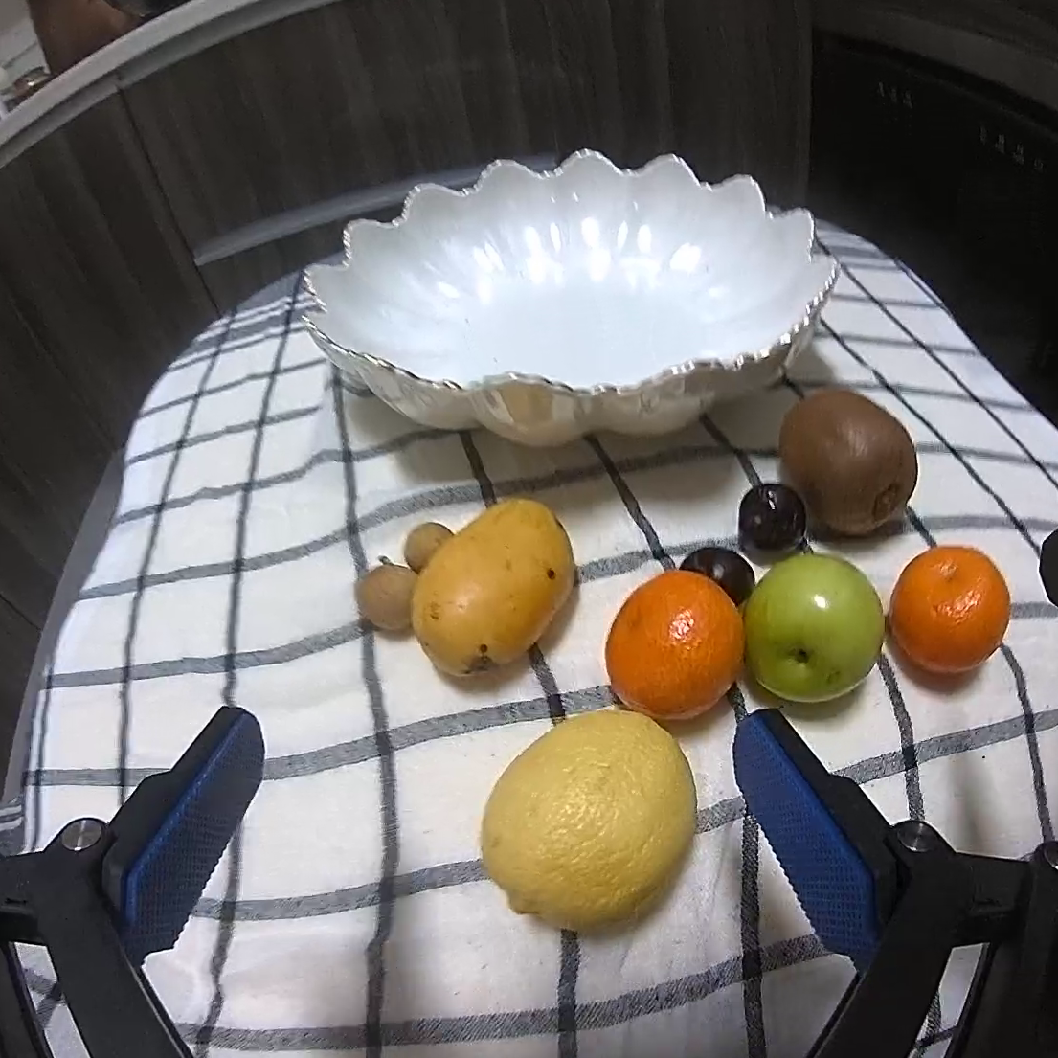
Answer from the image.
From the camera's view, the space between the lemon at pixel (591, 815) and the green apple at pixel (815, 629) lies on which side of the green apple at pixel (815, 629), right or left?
Left.
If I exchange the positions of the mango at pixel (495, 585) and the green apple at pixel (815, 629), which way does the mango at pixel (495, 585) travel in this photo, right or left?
Right.
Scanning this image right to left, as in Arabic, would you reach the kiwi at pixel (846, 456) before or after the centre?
Before.
